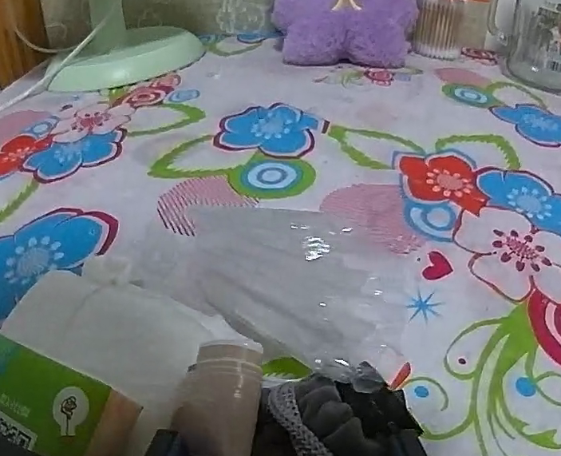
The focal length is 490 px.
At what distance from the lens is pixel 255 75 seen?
1.420 ft

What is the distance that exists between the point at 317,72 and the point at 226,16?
0.20 meters

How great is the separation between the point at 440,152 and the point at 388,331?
0.16 metres

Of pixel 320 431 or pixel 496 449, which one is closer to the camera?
pixel 320 431

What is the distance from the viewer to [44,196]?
10.94 inches

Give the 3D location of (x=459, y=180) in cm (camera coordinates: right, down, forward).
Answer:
(10.6, -3.1, 28.0)

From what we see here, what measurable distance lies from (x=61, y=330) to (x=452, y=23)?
480 millimetres

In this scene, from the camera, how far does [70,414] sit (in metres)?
0.11

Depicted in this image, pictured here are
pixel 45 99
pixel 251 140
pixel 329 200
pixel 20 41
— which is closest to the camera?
pixel 329 200

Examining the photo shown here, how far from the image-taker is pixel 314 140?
318mm

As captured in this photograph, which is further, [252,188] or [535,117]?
[535,117]

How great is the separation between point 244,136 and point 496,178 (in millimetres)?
164

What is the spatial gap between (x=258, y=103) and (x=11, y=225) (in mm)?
203

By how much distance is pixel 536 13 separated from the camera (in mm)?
402

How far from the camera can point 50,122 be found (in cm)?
37.4

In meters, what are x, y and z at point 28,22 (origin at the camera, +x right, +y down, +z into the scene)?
(-0.319, -0.279, 0.538)

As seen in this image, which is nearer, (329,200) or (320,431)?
(320,431)

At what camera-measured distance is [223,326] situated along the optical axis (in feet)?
0.52

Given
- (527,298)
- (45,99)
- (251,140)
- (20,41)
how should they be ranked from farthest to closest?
(20,41) → (45,99) → (251,140) → (527,298)

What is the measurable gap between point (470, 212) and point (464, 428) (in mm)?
134

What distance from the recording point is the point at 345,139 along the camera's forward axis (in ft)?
1.05

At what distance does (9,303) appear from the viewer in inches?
7.97

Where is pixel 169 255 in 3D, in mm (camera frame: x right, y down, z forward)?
(-52, 12, 226)
